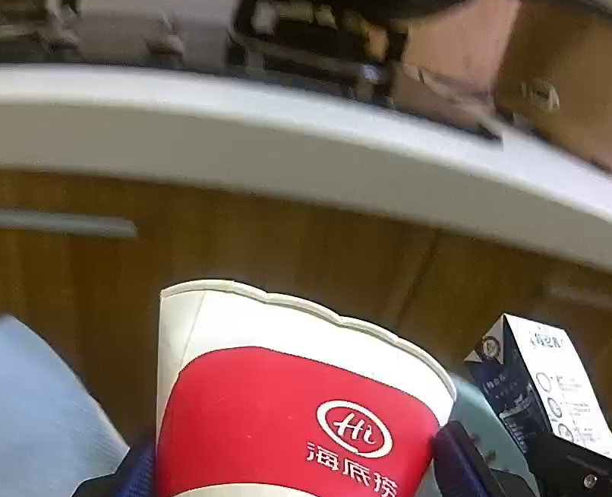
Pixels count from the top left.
1. Locate the stove and estimate the distance from the camera (inches). Answer 'can't see it' if you can't see it.
x=304, y=38, 20.8 in
2. Give the pixel coordinates of the white countertop. Answer 'can't see it' if you can't see it.
x=152, y=130
